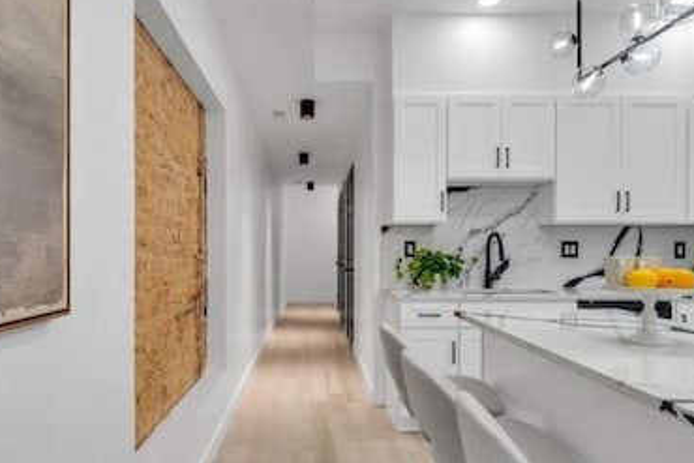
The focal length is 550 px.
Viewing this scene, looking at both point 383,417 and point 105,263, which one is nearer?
point 105,263

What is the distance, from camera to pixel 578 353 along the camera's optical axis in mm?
1480

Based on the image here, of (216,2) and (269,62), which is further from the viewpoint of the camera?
(269,62)

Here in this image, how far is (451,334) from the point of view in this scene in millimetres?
3544

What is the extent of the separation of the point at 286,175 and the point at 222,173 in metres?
5.59

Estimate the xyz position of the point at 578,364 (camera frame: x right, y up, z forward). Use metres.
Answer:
(0.56, -0.33, 1.35)

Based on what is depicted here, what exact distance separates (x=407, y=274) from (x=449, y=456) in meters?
2.41

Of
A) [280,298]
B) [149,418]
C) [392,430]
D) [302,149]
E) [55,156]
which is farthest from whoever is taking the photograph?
[280,298]

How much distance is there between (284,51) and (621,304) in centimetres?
277

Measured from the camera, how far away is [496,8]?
384 cm

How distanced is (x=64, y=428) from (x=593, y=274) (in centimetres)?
380

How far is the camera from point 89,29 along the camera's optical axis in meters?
1.37

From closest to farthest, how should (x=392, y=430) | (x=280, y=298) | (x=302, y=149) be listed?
(x=392, y=430) < (x=302, y=149) < (x=280, y=298)

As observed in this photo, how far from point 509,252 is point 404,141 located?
1161 millimetres

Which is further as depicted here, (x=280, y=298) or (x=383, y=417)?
(x=280, y=298)

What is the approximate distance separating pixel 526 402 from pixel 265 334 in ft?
17.5

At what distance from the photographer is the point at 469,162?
380 centimetres

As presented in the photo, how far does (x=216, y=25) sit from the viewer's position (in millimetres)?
3195

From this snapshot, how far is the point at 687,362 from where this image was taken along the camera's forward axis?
137 cm

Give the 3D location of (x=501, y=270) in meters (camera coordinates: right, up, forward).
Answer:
(1.13, -0.30, 4.09)

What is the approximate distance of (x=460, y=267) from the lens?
151 inches

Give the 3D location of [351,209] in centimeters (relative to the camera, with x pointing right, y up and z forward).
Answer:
(4, 26, 647)

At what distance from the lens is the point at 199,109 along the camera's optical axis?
3.45 meters
